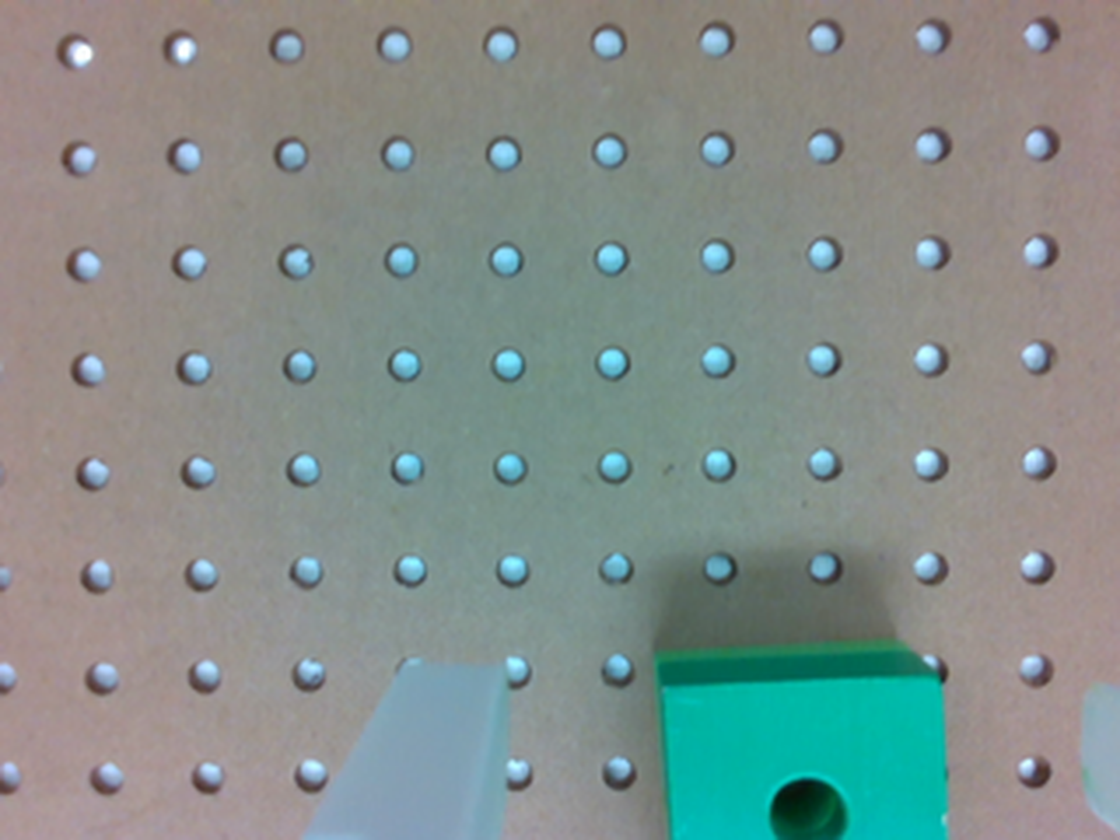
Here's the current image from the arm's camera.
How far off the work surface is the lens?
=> The camera is at 26.0 centimetres.
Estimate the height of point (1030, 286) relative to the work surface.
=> It's 0.0 centimetres up.
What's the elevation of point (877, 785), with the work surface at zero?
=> It's 3.2 centimetres up.
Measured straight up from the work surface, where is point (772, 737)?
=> Its height is 3.1 centimetres.
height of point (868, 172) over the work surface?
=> It's 0.0 centimetres up.
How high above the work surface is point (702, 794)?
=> It's 3.2 centimetres up.
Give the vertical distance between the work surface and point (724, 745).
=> It's 3.1 centimetres up.
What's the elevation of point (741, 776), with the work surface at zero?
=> Its height is 3.2 centimetres.
